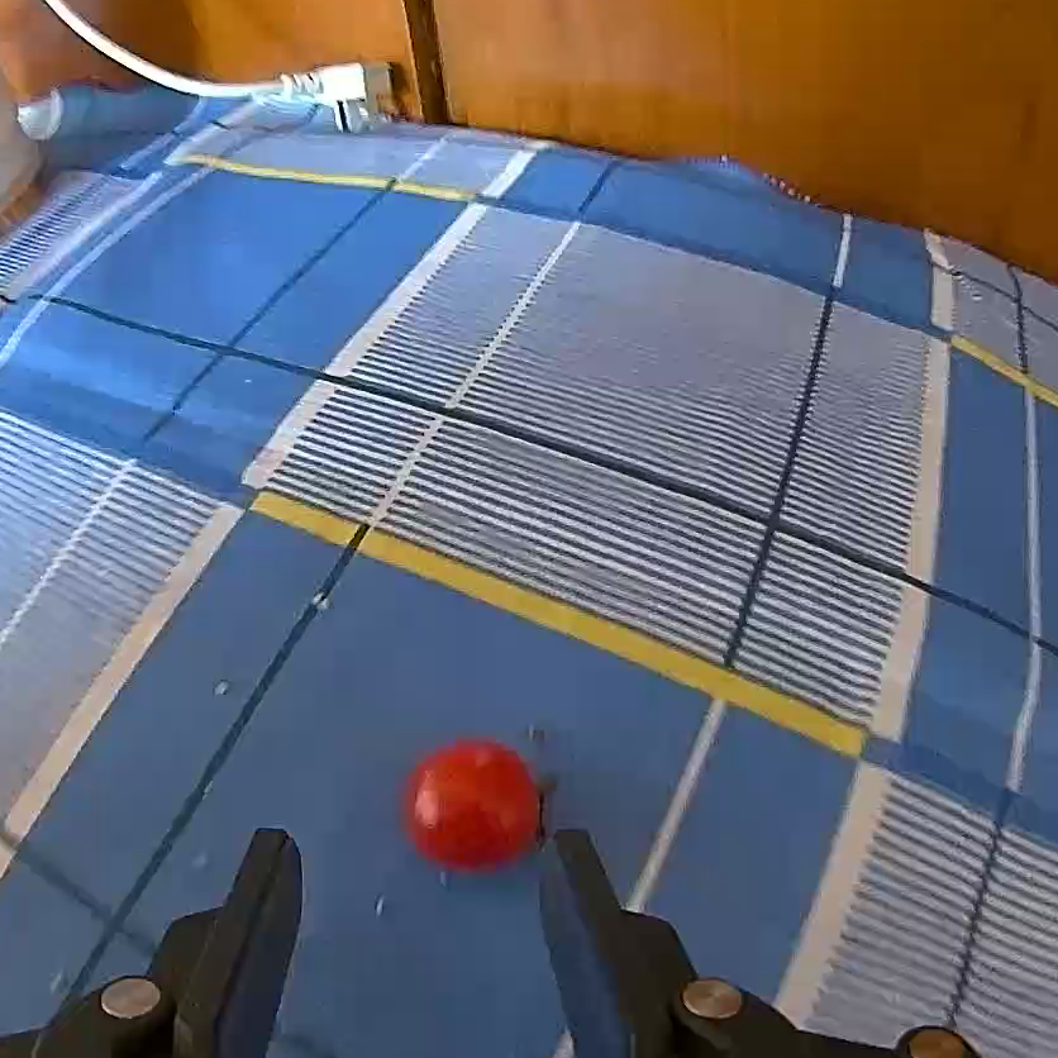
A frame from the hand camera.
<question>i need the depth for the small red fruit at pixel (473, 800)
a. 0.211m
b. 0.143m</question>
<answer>b.</answer>
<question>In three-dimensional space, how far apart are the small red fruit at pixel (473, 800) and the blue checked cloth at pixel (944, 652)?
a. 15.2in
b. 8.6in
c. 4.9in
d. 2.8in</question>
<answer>c.</answer>
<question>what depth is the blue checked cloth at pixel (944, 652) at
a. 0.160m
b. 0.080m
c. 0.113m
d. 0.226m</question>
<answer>a.</answer>
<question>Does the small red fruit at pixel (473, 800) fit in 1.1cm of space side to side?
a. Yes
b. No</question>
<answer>b.</answer>
